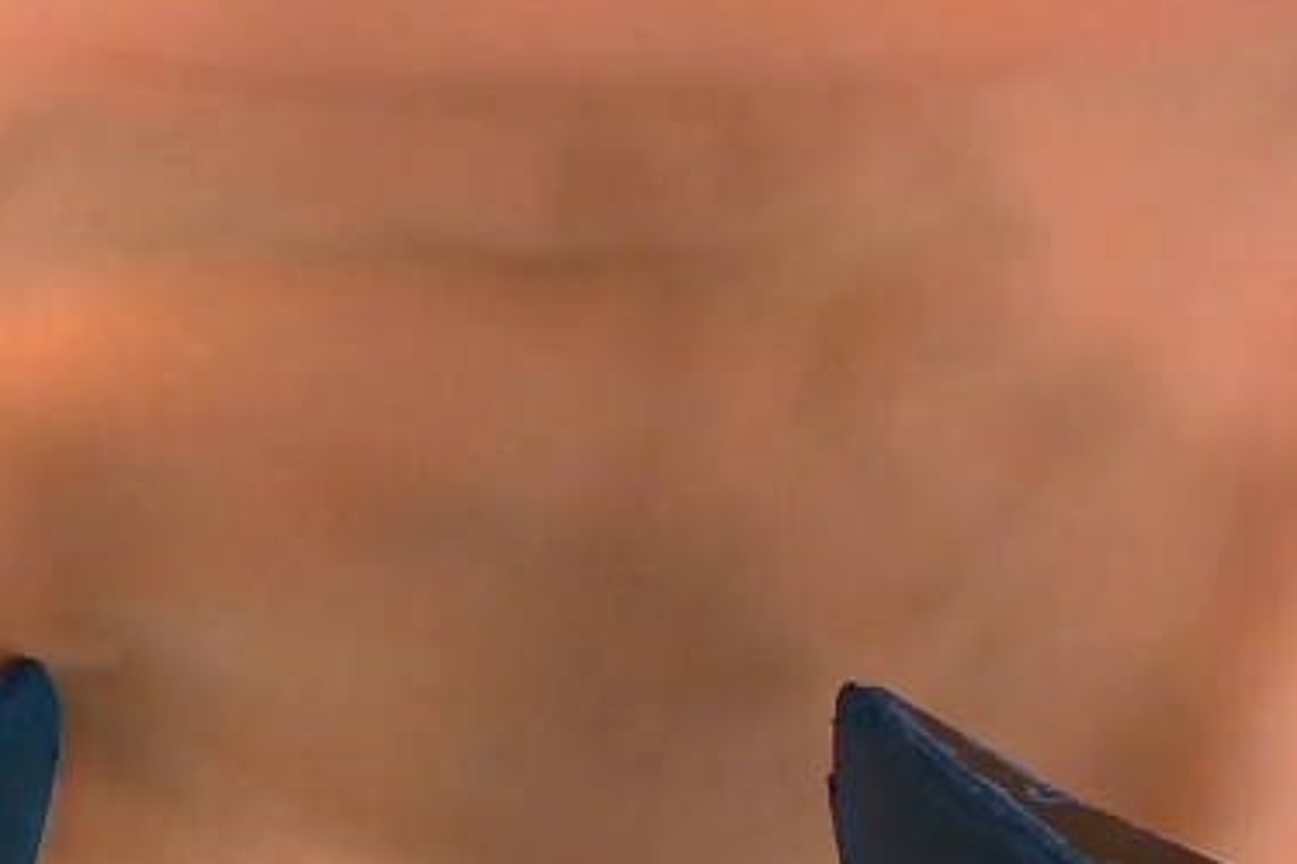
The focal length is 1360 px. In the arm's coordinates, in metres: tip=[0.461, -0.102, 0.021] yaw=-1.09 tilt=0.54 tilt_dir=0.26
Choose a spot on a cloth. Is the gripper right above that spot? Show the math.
Cloth: pixel (476, 251)
Where the gripper would land: (433, 688)
Error right in the picture ≈ 0.004 m
Error up in the picture ≈ 0.050 m
Picture right, in the arm's axes = (cos(yaw), sin(yaw)) = (cos(-1.09), sin(-1.09)) = (0.462, -0.887)
Picture up, in the arm's axes = (-sin(yaw), cos(yaw)) = (0.887, 0.462)
Move = error right × picture right + error up × picture up = 0.004 × (0.462, -0.887) + 0.050 × (0.887, 0.462) = (0.046, 0.020) m
Goal = tip + move = (0.461, -0.102) + (0.046, 0.020) = (0.507, -0.082) m
Distance to move = √(0.046² + 0.020²) = 0.050 m
Lined up (within 0.02 m)? 0.050 ≥ 0.02, so no
